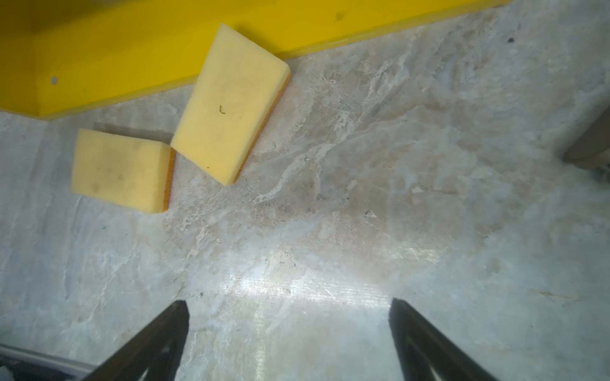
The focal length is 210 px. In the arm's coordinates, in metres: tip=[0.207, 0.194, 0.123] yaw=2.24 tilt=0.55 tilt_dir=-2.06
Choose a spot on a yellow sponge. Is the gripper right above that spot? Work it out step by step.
Yellow sponge: pixel (227, 101)
Where the gripper would land: (315, 251)
Error right in the picture ≈ -0.072 m
Error up in the picture ≈ 0.128 m
Picture right, in the arm's axes = (cos(yaw), sin(yaw)) = (cos(2.24), sin(2.24)) = (-0.620, 0.784)
Picture up, in the arm's axes = (-sin(yaw), cos(yaw)) = (-0.784, -0.620)
Move = error right · picture right + error up · picture up = -0.072 · (-0.620, 0.784) + 0.128 · (-0.784, -0.620) = (-0.056, -0.136) m
Target = tip + move = (0.207, 0.194) + (-0.056, -0.136) = (0.151, 0.058) m
Length of the move = √((-0.056)² + (-0.136)²) = 0.147 m
Lined up (within 0.02 m)? 0.147 ≥ 0.02, so no
